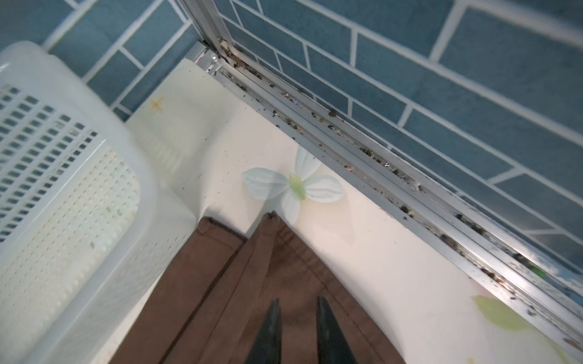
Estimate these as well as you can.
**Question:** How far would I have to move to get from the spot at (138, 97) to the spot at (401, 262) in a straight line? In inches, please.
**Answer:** 16.2

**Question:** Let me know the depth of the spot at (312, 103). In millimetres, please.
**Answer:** 297

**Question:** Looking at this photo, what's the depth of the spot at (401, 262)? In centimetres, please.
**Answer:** 19.5

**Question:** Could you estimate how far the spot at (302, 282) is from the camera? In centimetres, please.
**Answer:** 19.9

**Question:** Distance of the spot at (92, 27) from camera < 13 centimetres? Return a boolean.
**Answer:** False

